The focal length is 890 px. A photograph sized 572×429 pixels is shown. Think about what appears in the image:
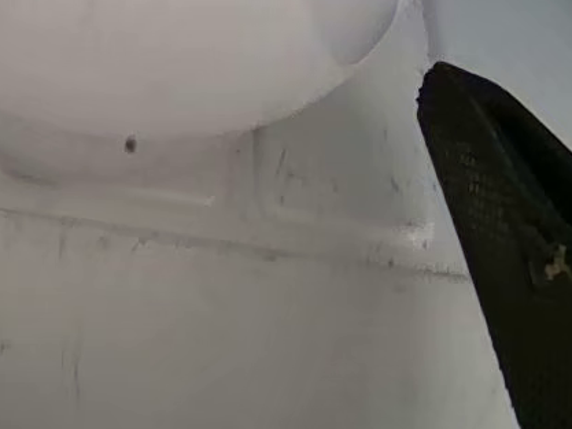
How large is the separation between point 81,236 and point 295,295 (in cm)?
3.1

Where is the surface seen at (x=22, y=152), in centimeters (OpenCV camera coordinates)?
(-3.7, -0.8, 12.0)

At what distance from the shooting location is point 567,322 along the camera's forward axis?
0.096 meters

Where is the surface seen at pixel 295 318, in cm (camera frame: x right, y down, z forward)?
(0.0, 1.4, 12.7)

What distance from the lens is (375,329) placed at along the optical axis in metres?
0.131

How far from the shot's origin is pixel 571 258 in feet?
0.322

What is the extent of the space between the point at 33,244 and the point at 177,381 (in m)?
0.026

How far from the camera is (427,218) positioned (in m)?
0.140

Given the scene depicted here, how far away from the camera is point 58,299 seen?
117 mm

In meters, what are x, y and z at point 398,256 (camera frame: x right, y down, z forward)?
(0.015, 0.006, 0.136)

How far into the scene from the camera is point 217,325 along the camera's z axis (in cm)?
12.3

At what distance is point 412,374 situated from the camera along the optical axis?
13.1 centimetres

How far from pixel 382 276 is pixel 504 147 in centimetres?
3.1

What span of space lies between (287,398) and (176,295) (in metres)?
0.020

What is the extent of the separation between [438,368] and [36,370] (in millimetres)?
55

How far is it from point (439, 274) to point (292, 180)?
0.025 meters

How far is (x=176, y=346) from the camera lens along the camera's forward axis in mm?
120

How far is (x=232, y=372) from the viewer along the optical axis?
122 mm
